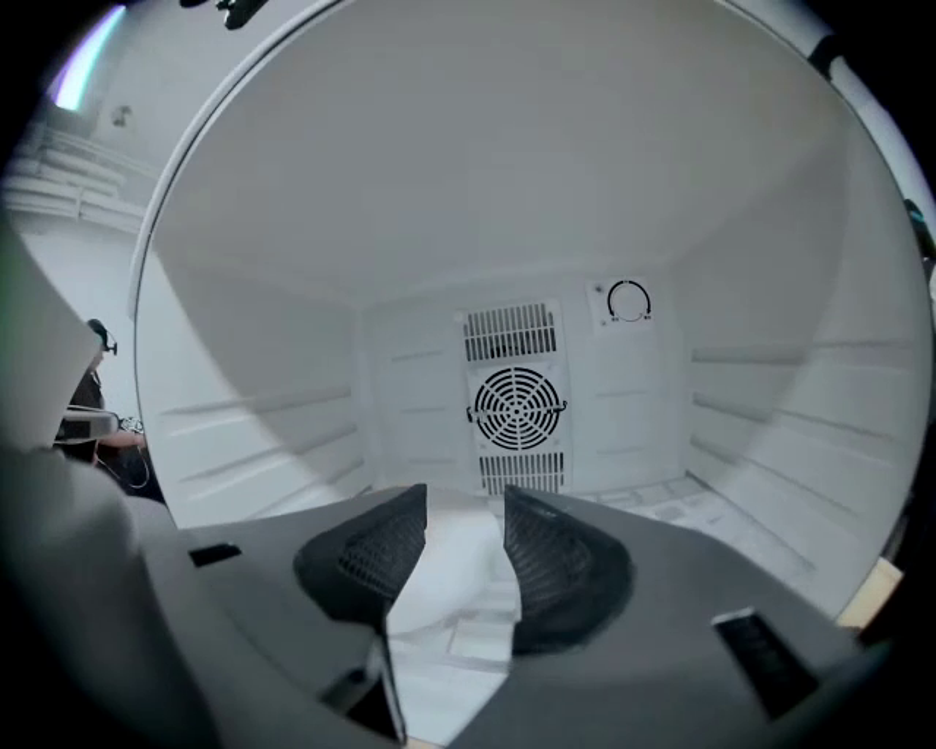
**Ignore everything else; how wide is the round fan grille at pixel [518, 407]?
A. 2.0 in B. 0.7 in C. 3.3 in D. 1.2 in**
C.

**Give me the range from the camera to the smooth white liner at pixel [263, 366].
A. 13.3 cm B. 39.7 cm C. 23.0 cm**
A.

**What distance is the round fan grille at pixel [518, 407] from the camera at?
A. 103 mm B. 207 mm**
B.

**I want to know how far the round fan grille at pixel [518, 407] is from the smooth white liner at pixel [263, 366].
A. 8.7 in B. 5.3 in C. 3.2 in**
A.

